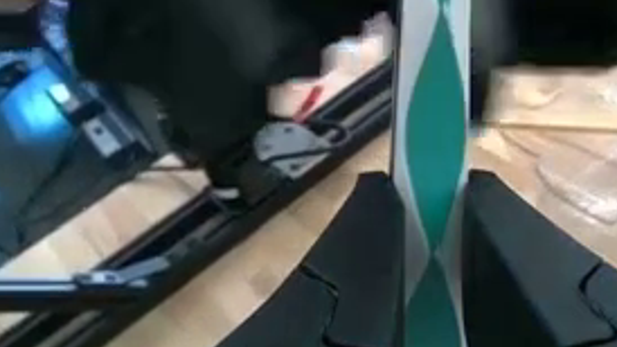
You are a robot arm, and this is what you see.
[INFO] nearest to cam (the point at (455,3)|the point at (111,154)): the point at (455,3)
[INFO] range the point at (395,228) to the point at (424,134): 0.02 metres
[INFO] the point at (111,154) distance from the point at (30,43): 1.99 metres
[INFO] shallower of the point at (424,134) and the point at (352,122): the point at (424,134)
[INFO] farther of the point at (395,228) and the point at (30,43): the point at (30,43)
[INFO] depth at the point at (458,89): 0.10 metres
